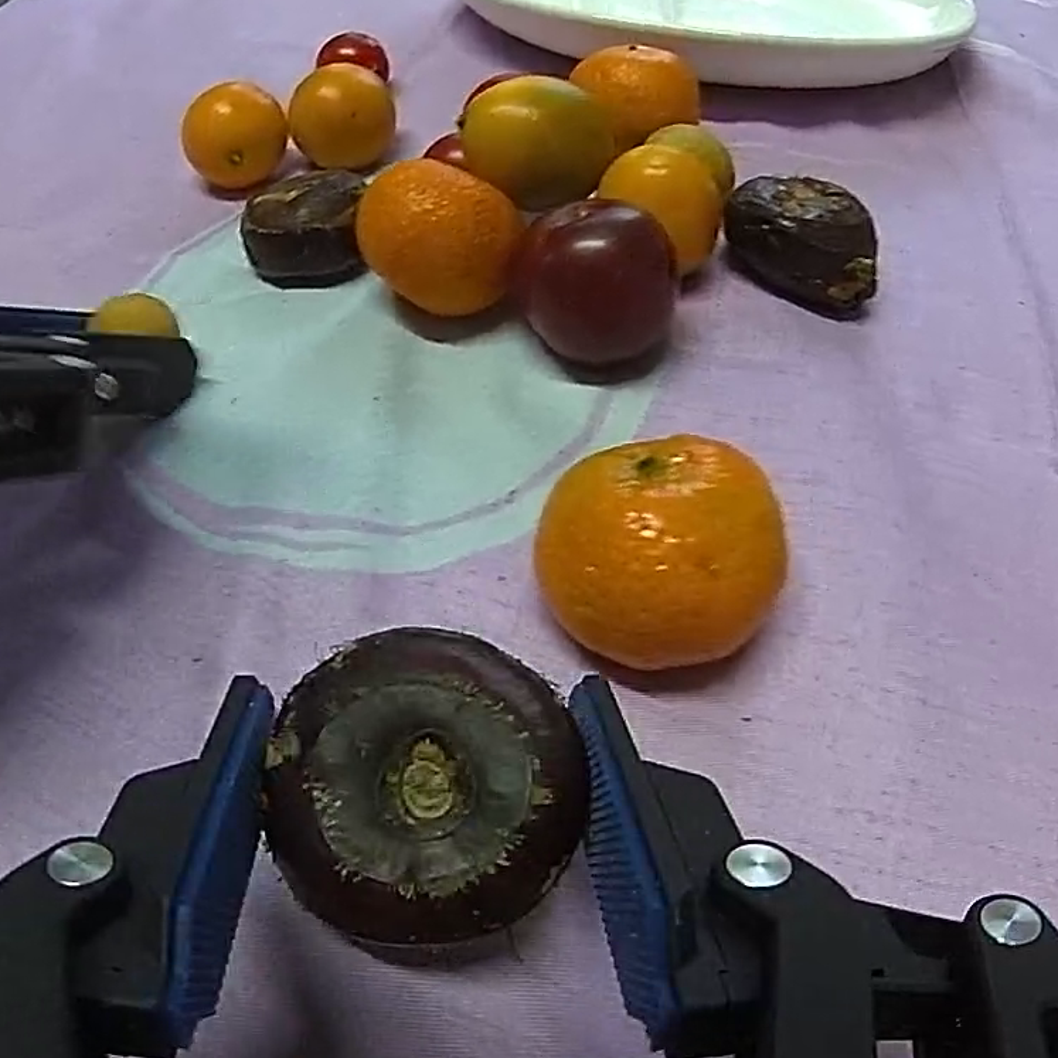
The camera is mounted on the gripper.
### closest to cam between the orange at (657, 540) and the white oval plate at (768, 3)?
The orange.

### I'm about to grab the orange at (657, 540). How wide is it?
4.3 cm.

